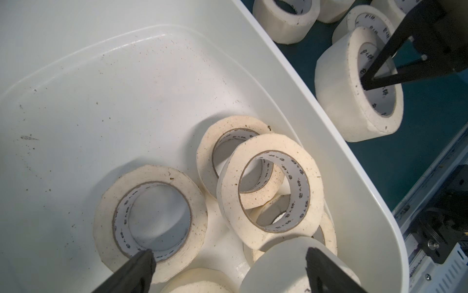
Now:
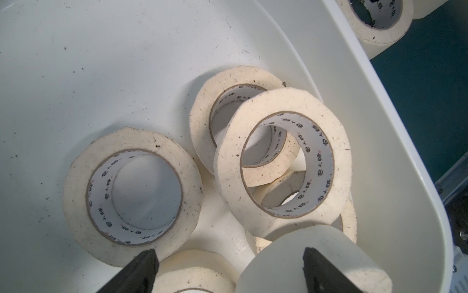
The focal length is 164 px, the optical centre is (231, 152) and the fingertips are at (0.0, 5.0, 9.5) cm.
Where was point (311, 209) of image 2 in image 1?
[295, 225]
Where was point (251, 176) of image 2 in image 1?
[246, 200]
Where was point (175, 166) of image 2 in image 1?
[185, 194]
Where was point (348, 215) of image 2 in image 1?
[328, 230]
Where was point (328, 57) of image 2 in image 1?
[298, 110]
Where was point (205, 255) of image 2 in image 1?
[210, 272]
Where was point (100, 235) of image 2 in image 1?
[122, 255]
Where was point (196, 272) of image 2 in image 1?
[203, 285]
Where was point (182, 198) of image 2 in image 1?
[191, 220]
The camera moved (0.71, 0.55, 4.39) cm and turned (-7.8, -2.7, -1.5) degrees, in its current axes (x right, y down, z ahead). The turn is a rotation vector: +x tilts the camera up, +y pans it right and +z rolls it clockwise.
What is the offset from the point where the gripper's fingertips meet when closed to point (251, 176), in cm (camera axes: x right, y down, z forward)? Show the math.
Same point in image 1: (246, 200)
Lens distortion: small
With the camera's turn undone = (246, 200) rotated by (7.8, 2.7, 1.5) degrees = (252, 177)
Shift in x = 252 - 251 = 1 px, too small to triangulate
Depth ≈ 16.3 cm
Right of the camera ≈ 1.9 cm
Down from the camera ≈ 2.2 cm
Offset = (right, down, depth) - fingertips = (1.9, 2.2, 16.3) - (0.0, 5.0, 9.5) = (1.9, -2.8, 6.8) cm
If I closed now, would that point be between the fingertips? no
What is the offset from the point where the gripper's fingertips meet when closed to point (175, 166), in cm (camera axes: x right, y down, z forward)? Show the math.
Same point in image 1: (185, 194)
Lens distortion: small
With the camera's turn undone = (185, 194) rotated by (7.8, 2.7, 1.5) degrees = (193, 169)
Shift in x = 193 - 175 = 18 px
Pixels from centre = 193 - 231 = -38 px
Depth = (focal length * move right - pixels from centre * move ahead) / shift = (164 * 0.71 - (-38) * 4.39) / 18 = (116.44 - (-166.82)) / 18 = 283.26 / 18 = 15.7 cm
Right of the camera = (x - centre x) * depth / focal length = (175 - 231) * 15.7 / 164 = -5.4 cm
Down from the camera = (y - centre y) * depth / focal length = (166 - 152) * 15.7 / 164 = 1.3 cm
Offset = (right, down, depth) - fingertips = (-5.4, 1.3, 15.7) - (0.0, 5.0, 9.5) = (-5.4, -3.7, 6.2) cm
If I closed now, would that point be between the fingertips? no
